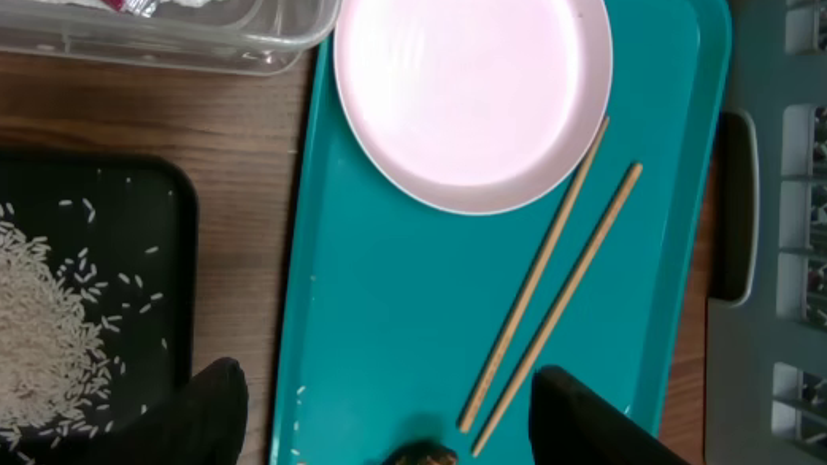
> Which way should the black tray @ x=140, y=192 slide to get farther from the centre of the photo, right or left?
left
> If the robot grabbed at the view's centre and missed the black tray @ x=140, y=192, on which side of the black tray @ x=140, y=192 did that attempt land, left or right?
right
